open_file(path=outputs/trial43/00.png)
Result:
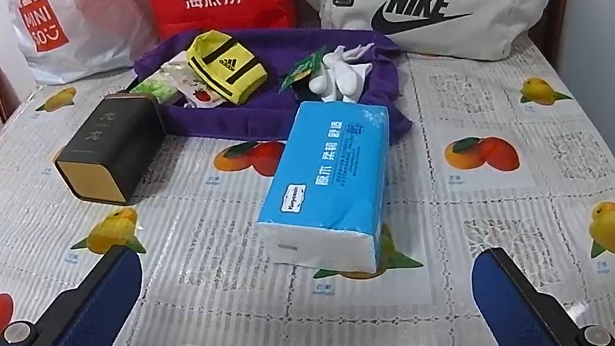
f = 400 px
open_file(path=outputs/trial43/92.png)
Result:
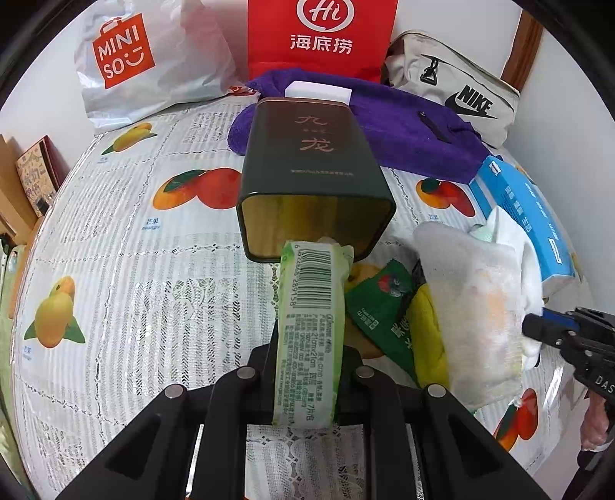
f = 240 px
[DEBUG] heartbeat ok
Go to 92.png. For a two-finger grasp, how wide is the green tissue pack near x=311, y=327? About 0.9 in.
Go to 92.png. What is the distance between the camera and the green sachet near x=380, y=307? The camera is 5.6 in from the green sachet near x=380, y=307.
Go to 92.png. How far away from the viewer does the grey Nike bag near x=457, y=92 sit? That's 11.0 in.
